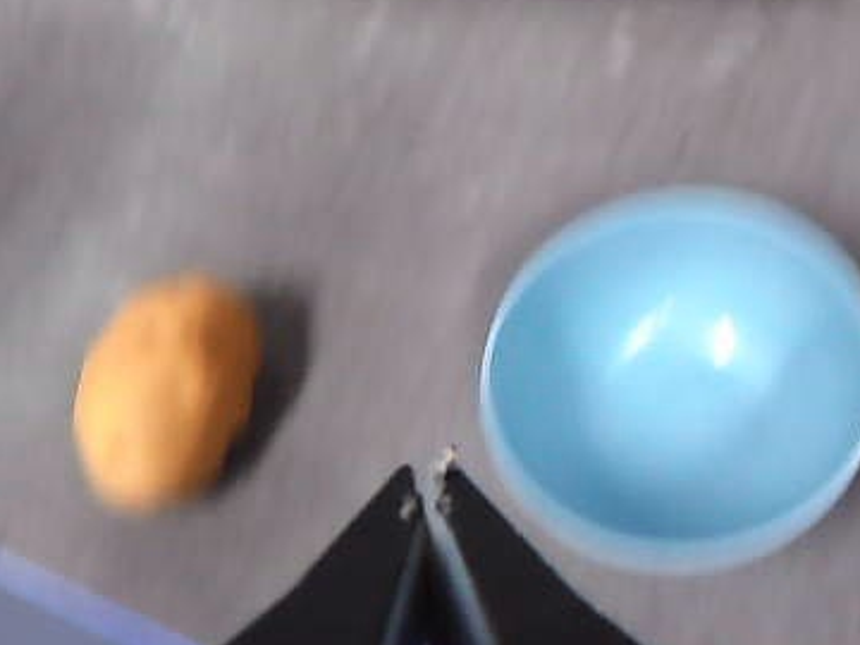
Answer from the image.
Prompt: What forward distance along the gripper's pointing direction separates the fingertips from the blue bowl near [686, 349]? Report lengths in cm. Just the number.
Response: 22.8

Prompt: Where is the blue bowl left-right relative to the gripper fingers, and how far? Report lengths in cm.
Response: right 9.2

